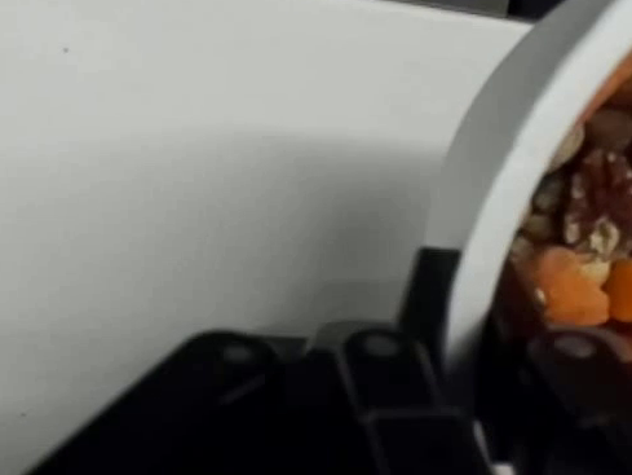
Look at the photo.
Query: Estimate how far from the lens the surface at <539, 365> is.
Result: The surface at <539, 365> sits about 134 mm away.
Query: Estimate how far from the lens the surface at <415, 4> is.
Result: The surface at <415, 4> sits about 298 mm away.
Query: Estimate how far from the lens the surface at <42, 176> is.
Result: The surface at <42, 176> sits about 268 mm away.
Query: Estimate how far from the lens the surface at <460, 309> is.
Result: The surface at <460, 309> sits about 145 mm away.
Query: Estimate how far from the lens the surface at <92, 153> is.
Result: The surface at <92, 153> sits about 271 mm away.
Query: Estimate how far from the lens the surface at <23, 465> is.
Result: The surface at <23, 465> sits about 294 mm away.
